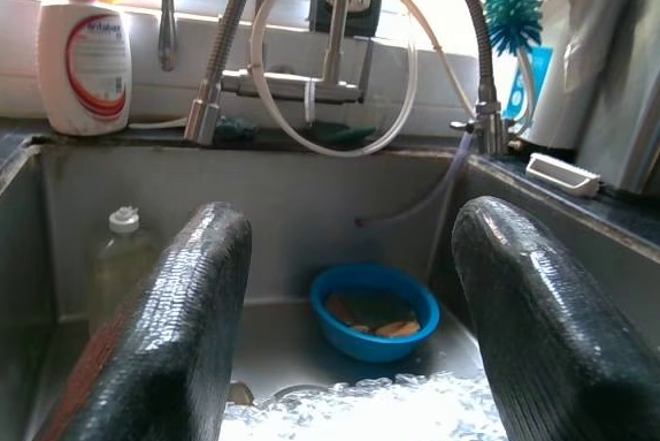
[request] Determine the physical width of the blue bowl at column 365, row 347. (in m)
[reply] I'd estimate 0.158 meters.
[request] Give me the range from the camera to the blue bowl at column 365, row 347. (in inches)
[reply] The depth is 20.9 inches.
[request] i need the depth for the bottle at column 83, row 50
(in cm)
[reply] It's about 44.7 centimeters away.
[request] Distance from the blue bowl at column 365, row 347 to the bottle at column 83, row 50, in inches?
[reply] ~17.1 inches
